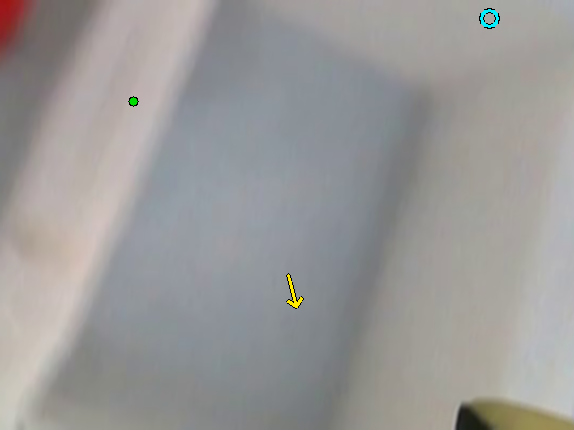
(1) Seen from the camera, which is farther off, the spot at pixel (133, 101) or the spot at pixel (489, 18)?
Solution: spot at pixel (489, 18)
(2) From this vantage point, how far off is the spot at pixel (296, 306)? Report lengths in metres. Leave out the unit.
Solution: 0.275
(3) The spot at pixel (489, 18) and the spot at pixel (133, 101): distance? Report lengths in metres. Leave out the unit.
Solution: 0.116
